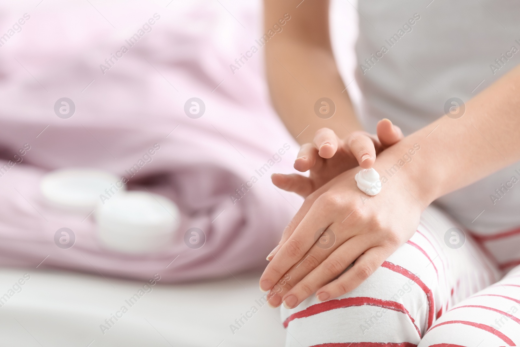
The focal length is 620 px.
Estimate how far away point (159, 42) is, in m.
0.754
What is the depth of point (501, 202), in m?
0.528
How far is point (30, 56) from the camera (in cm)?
72.6
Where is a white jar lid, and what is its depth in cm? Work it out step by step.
Position in the image: (136, 222)
Edges: (97, 223), (179, 219)
Span in the image = √((179 - 97)² + (223 - 219)²) = 82 px
Actual span ≈ 7.5 cm
Distance = focal length × actual span / span in the image = 620 × 7.5 / 82 = 56.7 cm
